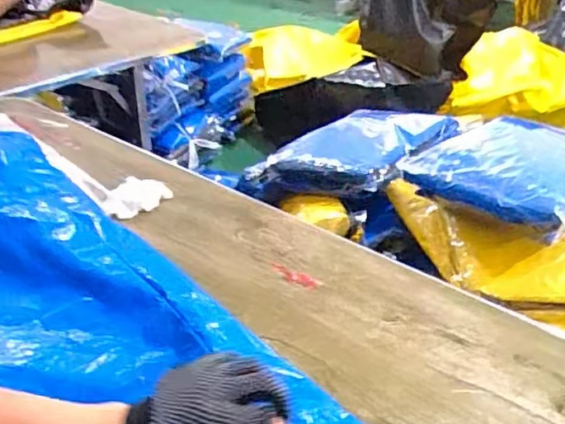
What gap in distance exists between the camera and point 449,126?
3.716 feet

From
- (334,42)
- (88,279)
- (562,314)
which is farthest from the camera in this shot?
(334,42)

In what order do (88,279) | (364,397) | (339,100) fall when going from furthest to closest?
(339,100)
(88,279)
(364,397)

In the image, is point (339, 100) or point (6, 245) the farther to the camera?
point (339, 100)

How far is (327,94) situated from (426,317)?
4.490 feet

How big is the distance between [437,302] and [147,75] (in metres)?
1.242

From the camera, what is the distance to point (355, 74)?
1824mm

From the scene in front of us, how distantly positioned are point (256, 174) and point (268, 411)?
72.8 cm

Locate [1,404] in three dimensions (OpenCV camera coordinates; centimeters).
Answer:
(-20.5, 14.1, 42.1)

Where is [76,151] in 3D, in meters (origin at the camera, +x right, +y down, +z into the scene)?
(-0.351, -0.103, 0.991)

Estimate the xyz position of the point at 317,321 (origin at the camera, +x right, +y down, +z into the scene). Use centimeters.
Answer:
(4.0, 12.2, 62.5)

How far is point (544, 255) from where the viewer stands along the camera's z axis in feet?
2.535

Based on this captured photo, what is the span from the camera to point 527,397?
537 millimetres

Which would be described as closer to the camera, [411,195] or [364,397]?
[364,397]

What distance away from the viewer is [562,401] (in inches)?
21.03

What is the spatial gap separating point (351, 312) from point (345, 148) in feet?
1.468

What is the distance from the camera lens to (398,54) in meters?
2.368

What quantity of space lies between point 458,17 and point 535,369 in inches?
75.45

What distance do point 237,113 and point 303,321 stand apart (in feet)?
4.970

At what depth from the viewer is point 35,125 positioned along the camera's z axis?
1039 mm

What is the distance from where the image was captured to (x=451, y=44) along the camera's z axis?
2281 mm

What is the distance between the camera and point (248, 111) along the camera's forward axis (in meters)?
2.100

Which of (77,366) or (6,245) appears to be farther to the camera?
(6,245)
